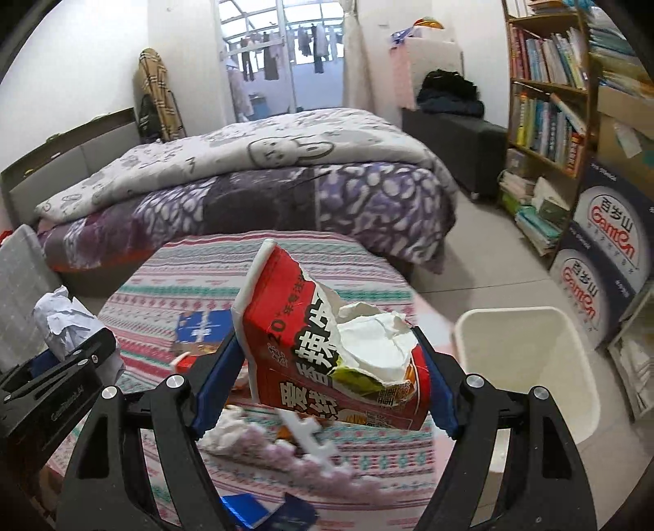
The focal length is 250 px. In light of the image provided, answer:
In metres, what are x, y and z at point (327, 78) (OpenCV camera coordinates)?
(0.000, -1.857, 1.980)

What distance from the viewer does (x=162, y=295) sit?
1.236 ft

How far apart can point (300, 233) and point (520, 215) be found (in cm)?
88.3

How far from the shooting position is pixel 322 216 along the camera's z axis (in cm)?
50.8

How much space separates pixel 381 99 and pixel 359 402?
8.215 ft

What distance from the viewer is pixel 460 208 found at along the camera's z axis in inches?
42.14

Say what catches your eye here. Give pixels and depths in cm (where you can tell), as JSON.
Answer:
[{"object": "bookshelf", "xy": [548, 102]}, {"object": "white plastic strip", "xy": [311, 433], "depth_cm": 18.8}, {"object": "blue box", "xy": [204, 327], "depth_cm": 30.3}, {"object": "white waste bin", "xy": [531, 368]}, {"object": "torn red snack carton", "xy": [327, 347], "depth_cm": 8.5}]

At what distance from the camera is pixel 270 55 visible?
5.969 feet

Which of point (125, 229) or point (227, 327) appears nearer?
point (227, 327)

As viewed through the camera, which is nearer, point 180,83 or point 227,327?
point 227,327

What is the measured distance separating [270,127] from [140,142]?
1.678m

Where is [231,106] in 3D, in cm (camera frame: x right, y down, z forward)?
(-100.8, -168.2, 211.9)

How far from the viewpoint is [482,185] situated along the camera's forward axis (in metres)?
1.017

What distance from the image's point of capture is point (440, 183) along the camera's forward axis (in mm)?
528

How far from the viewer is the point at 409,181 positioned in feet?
1.584

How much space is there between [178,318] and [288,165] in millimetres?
412

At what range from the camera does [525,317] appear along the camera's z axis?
0.290m

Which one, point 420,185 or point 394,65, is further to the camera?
point 394,65
